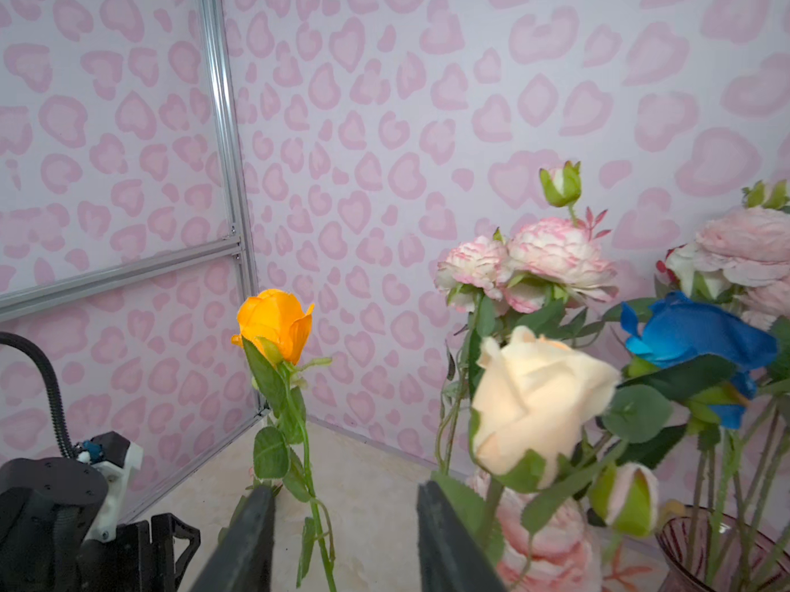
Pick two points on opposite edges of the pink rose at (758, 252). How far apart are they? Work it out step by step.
Actual size ≈ 6.3 cm
Endpoints: (758, 207), (758, 286)
Apparent size = 286 - 207 = 79 px
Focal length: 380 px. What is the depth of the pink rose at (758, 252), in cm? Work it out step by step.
Depth = focal length * actual size / apparent size = 380 * 6.3 / 79 = 30.3 cm
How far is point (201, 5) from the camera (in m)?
0.760
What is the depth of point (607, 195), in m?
0.509
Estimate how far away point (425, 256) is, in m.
0.673
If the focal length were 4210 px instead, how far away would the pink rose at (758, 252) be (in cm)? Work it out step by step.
Depth = focal length * actual size / apparent size = 4210 * 6.3 / 79 = 335.7 cm
